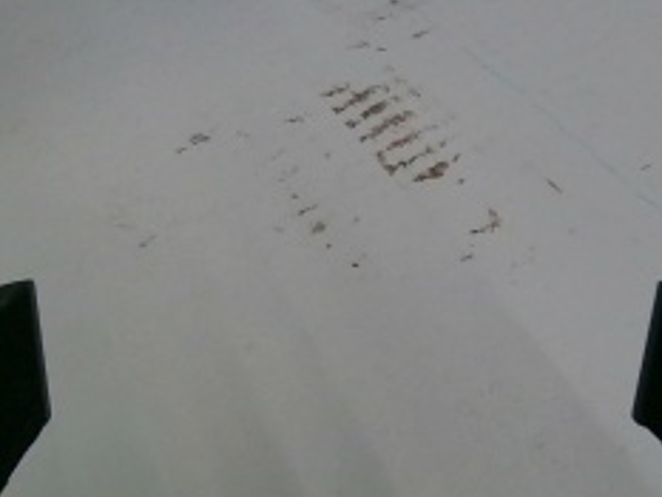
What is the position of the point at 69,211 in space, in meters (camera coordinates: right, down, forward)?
(-0.110, -0.016, 0.253)

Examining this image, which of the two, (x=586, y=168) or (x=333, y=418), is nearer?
(x=333, y=418)

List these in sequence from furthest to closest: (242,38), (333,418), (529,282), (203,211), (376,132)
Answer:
(242,38) > (376,132) > (203,211) > (529,282) > (333,418)

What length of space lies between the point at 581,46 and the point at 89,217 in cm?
24.2

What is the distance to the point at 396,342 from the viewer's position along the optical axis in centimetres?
21.4

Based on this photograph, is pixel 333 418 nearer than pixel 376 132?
Yes

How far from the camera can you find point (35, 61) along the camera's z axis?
315mm

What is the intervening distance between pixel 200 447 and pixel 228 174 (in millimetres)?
118

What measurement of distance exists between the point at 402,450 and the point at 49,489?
0.11 meters

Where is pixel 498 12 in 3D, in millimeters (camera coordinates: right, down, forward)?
(85, -120, 326)

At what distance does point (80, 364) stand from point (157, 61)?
0.559 feet

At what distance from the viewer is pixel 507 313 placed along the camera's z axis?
22.0 centimetres

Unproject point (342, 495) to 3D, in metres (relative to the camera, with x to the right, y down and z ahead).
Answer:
(0.003, 0.074, 0.183)

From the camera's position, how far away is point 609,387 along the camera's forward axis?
0.20 m

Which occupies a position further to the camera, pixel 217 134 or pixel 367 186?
pixel 217 134

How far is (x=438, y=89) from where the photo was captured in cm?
29.1

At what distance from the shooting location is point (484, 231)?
242mm

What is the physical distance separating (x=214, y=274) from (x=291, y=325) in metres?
0.04

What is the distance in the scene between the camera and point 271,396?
203 mm

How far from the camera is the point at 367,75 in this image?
0.982 feet

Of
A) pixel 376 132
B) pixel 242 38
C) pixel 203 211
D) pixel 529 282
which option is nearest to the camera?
pixel 529 282

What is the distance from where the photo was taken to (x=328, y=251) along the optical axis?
0.779 feet

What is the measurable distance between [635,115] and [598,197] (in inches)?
2.13
